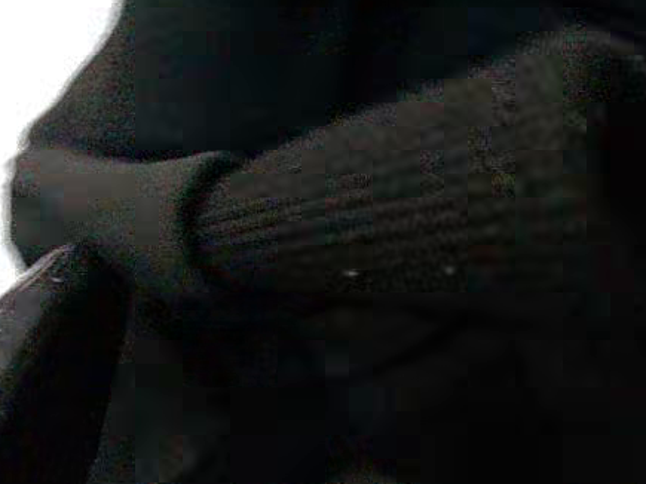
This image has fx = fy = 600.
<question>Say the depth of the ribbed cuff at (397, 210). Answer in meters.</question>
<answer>0.055 m</answer>
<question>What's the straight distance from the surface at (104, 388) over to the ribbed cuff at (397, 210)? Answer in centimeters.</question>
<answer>5.3 cm</answer>
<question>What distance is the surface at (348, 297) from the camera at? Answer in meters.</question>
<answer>0.062 m</answer>
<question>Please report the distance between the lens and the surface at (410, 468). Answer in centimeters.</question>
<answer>8.6 cm</answer>
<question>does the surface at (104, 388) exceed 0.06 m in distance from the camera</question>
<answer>yes</answer>
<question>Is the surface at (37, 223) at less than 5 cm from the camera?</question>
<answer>no</answer>
